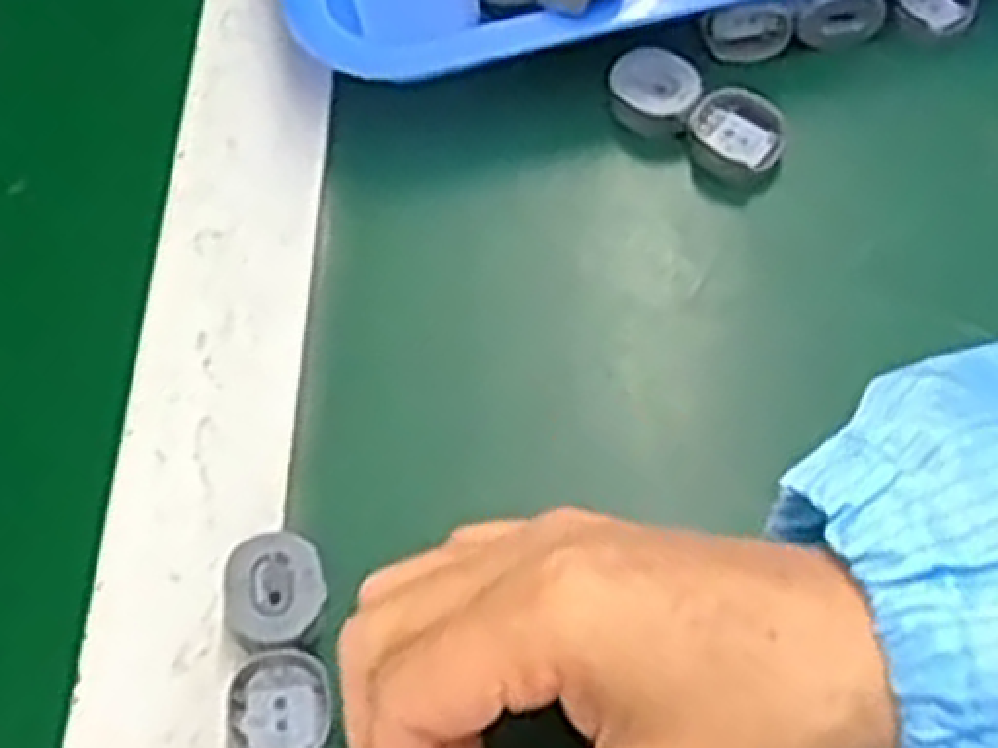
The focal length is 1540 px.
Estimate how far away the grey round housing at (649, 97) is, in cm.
49.0
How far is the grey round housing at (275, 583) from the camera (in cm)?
39.7
